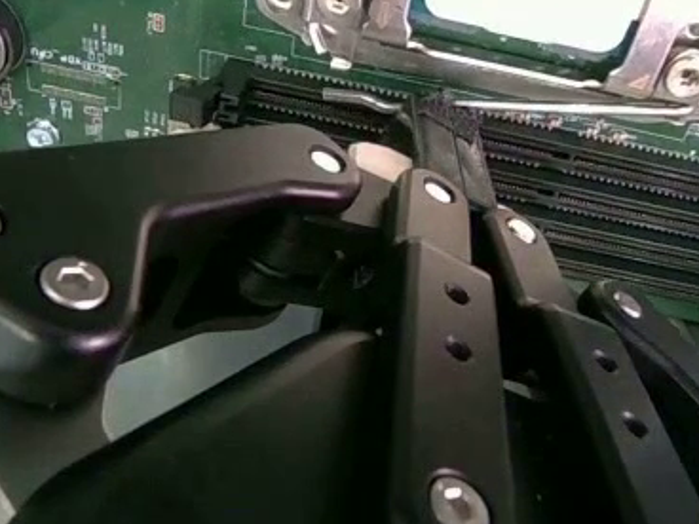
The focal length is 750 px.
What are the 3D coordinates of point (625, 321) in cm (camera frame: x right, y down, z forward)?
(4.2, 0.9, 11.3)

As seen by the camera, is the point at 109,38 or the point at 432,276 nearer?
the point at 432,276

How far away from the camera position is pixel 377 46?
14.8cm

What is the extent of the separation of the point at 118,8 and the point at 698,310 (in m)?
0.153

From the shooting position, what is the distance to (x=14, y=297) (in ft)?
0.232

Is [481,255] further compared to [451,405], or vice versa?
[481,255]

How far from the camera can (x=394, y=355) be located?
0.084 m

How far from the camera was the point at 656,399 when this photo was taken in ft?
0.348

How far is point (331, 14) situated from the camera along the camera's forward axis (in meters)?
0.142

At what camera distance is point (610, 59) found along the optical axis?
0.142 metres

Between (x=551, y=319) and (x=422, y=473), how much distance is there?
0.040 m

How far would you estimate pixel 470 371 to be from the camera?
0.083m

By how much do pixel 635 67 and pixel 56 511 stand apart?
4.92 inches

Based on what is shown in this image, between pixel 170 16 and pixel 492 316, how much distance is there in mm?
100

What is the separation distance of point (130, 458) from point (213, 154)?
0.155 feet

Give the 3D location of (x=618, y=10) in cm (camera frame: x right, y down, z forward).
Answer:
(5.0, -4.6, 13.3)

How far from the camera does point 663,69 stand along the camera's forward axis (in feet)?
0.464

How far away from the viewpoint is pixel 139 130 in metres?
0.175

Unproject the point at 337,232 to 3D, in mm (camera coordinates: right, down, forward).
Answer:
(-2, -4, 110)

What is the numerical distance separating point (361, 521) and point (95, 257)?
37mm

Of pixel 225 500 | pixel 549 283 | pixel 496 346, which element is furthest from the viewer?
pixel 549 283

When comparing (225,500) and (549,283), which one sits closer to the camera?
(225,500)

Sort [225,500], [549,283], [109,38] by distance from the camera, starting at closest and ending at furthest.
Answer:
[225,500], [549,283], [109,38]
